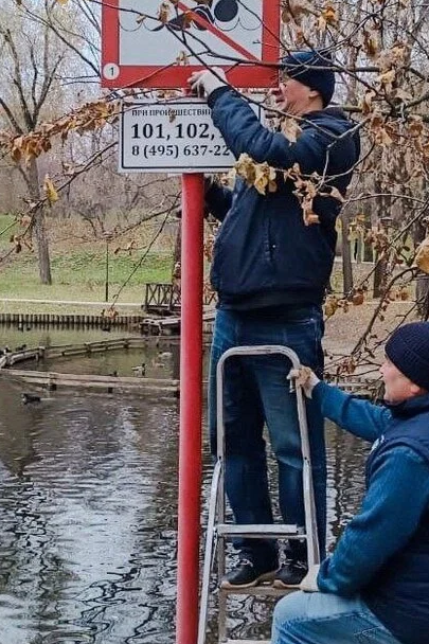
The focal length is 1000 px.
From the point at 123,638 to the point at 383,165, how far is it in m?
4.57

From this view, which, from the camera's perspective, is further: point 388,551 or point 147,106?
point 147,106

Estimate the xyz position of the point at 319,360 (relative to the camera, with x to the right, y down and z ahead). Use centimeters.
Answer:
(41, 15, 391)

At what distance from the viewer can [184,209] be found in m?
3.87

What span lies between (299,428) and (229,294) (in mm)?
565

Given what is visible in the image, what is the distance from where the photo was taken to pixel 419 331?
3140 mm

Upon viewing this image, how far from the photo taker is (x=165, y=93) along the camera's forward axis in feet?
12.6

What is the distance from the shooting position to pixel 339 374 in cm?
452

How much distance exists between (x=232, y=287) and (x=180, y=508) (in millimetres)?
884

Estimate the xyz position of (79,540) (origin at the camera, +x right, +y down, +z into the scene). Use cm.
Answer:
(-145, 235, 1070)

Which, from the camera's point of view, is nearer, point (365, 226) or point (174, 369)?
point (365, 226)

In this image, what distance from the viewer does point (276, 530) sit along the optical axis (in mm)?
3585

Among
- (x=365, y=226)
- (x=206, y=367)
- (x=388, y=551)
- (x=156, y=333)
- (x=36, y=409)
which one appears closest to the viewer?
(x=388, y=551)

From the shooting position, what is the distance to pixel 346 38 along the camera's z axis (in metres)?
4.09

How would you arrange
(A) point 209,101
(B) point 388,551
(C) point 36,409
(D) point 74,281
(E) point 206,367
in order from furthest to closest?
(D) point 74,281, (E) point 206,367, (C) point 36,409, (A) point 209,101, (B) point 388,551

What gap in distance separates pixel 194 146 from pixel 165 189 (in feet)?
60.5

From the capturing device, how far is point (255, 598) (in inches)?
347

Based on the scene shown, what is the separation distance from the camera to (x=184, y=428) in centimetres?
382

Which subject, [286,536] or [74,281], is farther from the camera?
[74,281]

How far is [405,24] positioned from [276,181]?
4525mm

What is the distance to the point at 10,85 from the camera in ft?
161

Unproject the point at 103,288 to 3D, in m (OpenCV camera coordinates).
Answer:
(-4.81, -1.43, 43.58)

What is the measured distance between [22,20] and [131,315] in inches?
680
